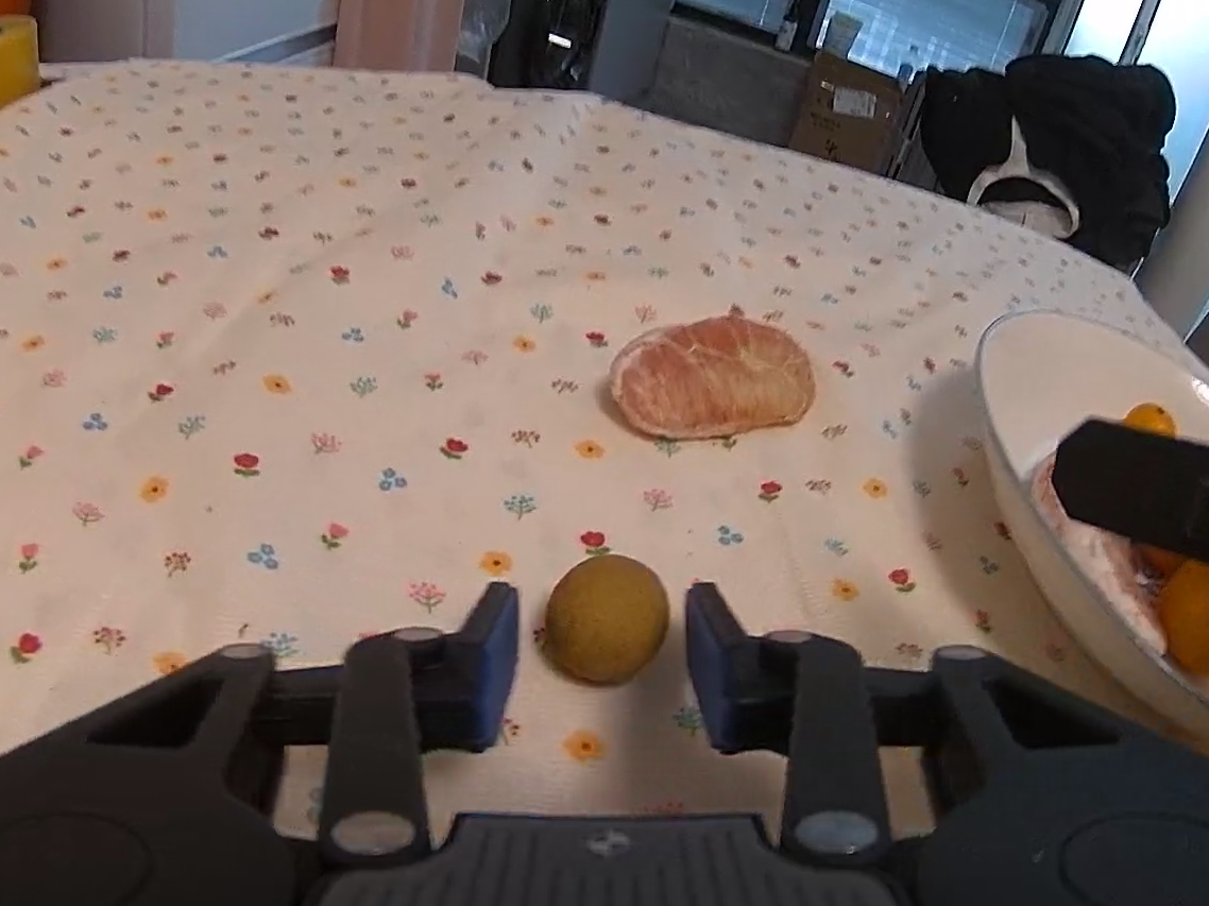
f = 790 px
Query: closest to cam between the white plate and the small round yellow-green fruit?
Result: When the white plate and the small round yellow-green fruit are compared by distance to the camera, the closer is the small round yellow-green fruit.
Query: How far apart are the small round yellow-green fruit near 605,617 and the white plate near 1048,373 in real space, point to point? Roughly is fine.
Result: The white plate near 1048,373 lies at a distance from the small round yellow-green fruit near 605,617 of about 21 centimetres.
